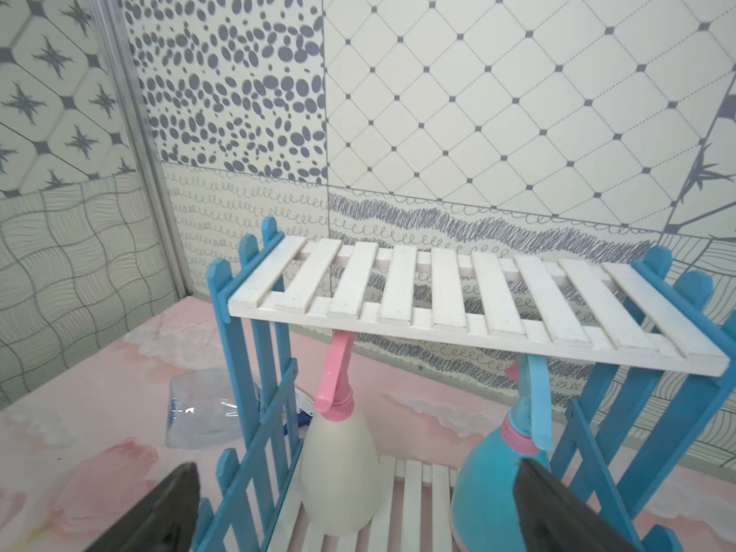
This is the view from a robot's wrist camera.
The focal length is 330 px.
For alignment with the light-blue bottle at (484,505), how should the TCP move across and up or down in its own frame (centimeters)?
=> Right by 11.0 cm, down by 19.2 cm.
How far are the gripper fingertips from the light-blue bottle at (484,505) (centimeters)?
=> 25.0 cm.
